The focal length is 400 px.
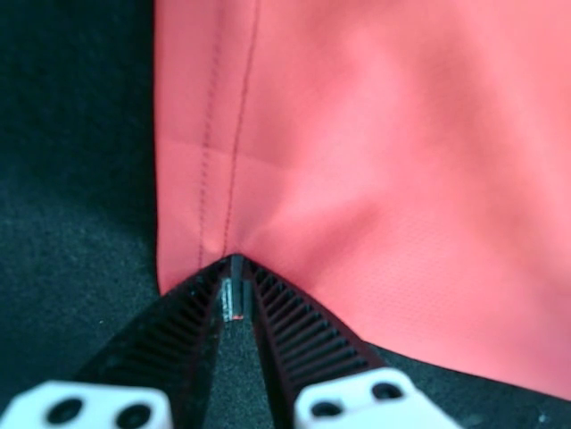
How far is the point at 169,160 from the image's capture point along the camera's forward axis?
4.81 inches

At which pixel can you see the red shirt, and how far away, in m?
(375, 178), 0.131 m

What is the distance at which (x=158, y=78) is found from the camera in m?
0.12

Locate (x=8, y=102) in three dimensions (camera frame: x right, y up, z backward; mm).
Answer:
(-81, 32, -119)

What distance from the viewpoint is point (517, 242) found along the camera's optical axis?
0.14 m

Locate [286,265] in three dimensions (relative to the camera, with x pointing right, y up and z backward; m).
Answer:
(0.001, -0.018, -0.135)

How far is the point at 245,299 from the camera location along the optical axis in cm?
12.0

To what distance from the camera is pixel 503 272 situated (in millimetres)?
143

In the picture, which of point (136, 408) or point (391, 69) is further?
point (391, 69)

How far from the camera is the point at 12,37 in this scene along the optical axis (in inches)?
4.47

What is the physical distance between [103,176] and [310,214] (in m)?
0.07

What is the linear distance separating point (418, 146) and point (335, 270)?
4.9 centimetres

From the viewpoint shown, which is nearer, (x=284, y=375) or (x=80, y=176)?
(x=284, y=375)

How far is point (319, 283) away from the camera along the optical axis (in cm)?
13.9

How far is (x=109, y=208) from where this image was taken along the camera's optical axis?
4.94 inches

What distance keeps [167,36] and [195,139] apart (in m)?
0.03

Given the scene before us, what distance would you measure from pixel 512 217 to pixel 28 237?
0.16m
